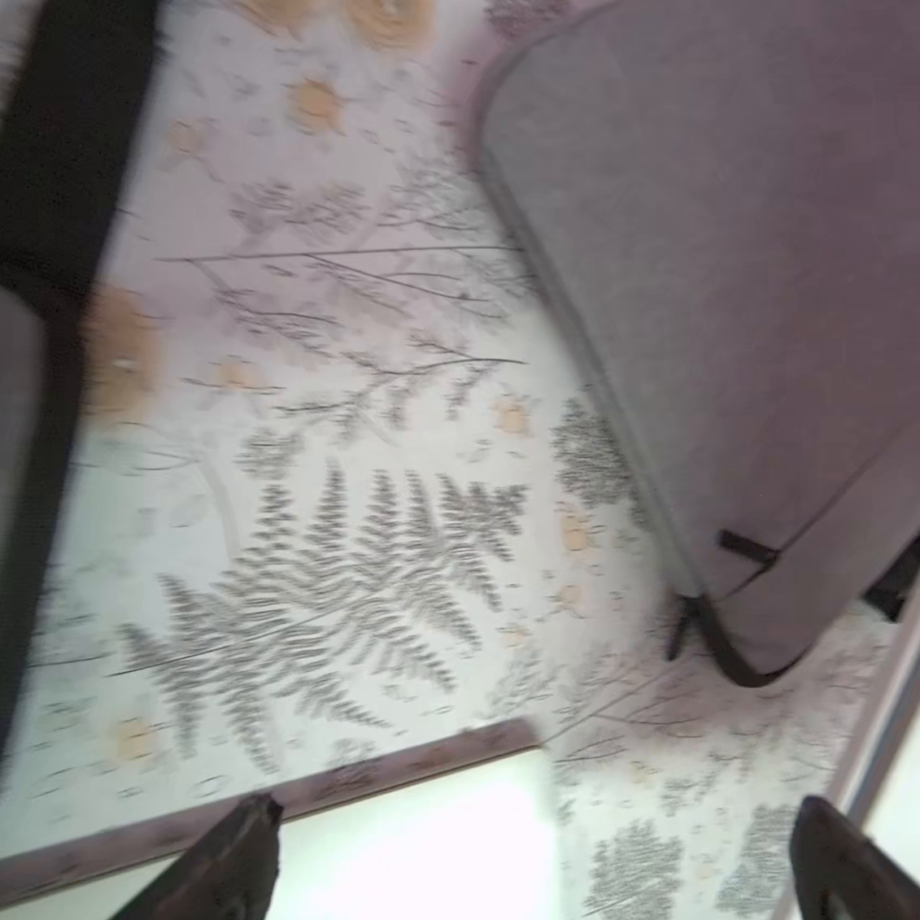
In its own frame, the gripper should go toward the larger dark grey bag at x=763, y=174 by 0.10 meters right and 0.10 meters up.
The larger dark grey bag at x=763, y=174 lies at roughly 0.25 meters from the camera.
